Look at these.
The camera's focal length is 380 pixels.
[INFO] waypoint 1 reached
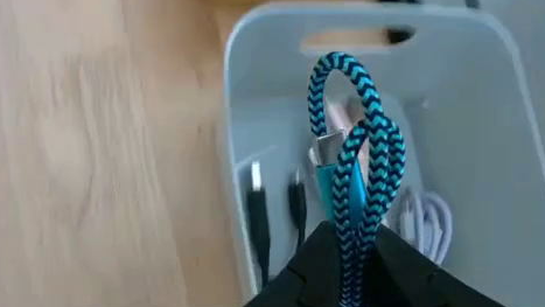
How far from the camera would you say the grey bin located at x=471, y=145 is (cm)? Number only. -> 19.4
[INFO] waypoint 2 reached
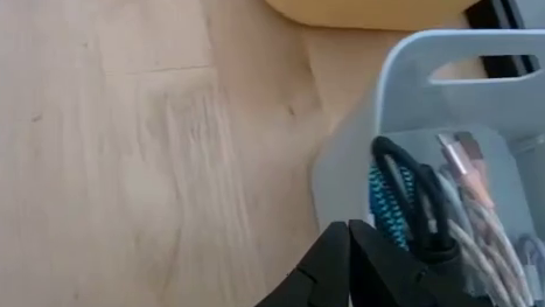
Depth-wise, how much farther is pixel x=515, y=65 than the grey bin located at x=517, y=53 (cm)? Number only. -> 7.5
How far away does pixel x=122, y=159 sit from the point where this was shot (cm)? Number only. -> 15.9
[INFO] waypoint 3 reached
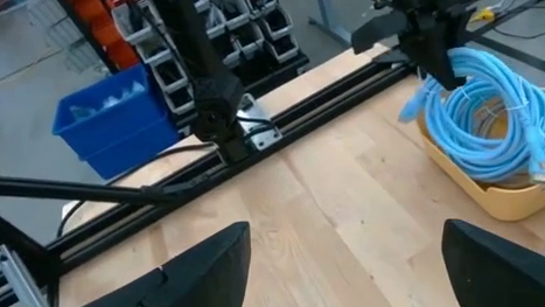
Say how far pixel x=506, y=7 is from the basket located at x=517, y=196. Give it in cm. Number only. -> 239.3
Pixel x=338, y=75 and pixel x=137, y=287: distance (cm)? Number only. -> 74.9
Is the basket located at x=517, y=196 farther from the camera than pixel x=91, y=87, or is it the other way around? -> pixel x=91, y=87
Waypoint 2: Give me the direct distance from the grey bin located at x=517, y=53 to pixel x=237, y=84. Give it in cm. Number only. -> 11.5
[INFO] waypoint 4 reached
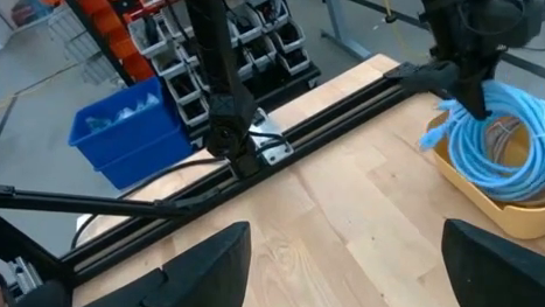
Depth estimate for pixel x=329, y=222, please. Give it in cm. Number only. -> 55.4
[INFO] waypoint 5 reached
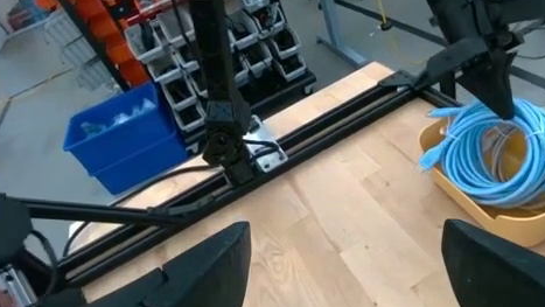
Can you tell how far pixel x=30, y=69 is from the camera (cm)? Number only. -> 509.0
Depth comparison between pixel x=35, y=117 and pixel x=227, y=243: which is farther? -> pixel x=35, y=117
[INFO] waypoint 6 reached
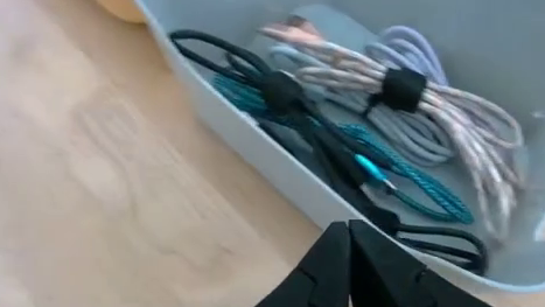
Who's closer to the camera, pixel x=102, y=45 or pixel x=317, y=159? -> pixel x=317, y=159
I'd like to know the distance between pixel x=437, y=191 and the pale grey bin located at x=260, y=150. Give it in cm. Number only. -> 8.9
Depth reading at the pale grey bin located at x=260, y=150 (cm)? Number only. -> 17.3
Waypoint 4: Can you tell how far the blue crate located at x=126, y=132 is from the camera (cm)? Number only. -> 221.0
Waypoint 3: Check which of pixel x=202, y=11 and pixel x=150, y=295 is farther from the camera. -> pixel x=202, y=11
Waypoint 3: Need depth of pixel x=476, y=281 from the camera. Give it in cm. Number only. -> 8.2
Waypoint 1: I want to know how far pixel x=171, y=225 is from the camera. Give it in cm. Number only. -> 18.9
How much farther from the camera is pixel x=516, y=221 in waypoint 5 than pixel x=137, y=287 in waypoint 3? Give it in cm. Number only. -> 31.0
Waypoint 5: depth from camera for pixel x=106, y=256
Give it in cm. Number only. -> 66.9
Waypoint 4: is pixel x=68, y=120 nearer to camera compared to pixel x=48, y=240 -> nope
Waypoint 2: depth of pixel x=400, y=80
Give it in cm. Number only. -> 13.3
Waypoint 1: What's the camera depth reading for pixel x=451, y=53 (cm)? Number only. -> 18.1
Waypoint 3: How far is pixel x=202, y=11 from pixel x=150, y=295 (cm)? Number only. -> 226.5
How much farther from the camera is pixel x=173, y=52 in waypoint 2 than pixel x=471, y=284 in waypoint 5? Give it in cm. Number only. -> 9.2
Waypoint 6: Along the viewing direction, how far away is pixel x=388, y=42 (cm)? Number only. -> 22.2
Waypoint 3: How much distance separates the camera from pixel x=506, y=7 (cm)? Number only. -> 223.8
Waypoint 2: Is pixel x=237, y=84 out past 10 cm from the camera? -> yep
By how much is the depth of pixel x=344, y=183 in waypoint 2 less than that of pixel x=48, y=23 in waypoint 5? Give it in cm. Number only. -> 227.7
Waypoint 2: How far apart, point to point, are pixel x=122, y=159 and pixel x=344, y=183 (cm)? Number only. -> 9.1
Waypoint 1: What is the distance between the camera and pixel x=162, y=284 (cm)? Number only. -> 18.2
